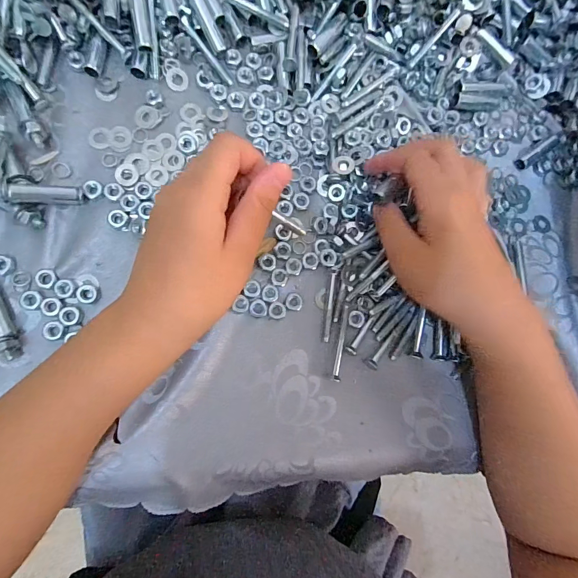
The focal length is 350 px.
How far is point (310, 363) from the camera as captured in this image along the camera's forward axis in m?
0.26

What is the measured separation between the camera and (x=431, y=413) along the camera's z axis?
0.27 metres

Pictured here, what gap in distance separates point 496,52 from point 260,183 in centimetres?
26.7

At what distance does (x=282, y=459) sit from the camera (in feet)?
0.81

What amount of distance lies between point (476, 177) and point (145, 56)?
0.25 m

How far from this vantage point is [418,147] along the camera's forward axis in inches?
9.38

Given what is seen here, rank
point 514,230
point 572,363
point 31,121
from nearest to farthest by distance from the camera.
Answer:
point 31,121
point 572,363
point 514,230

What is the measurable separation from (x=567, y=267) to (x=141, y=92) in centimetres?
37.4

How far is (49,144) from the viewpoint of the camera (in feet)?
0.81

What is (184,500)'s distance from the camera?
9.46 inches

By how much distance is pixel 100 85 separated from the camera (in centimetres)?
26.4

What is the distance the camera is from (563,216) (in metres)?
0.32

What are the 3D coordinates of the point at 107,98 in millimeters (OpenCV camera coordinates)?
(-137, -142, 265)

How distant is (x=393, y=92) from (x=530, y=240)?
0.560 ft

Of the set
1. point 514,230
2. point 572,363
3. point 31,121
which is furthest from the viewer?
point 514,230

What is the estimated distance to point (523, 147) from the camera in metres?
0.32

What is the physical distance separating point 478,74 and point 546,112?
0.07 meters

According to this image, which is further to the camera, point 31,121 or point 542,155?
point 542,155

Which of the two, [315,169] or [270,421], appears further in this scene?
[315,169]

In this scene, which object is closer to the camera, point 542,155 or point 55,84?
point 55,84

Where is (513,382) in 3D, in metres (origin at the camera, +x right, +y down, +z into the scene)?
(0.140, 0.059, 0.219)

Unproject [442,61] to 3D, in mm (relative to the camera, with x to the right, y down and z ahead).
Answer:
(127, -187, 306)

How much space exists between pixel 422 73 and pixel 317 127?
0.348 ft
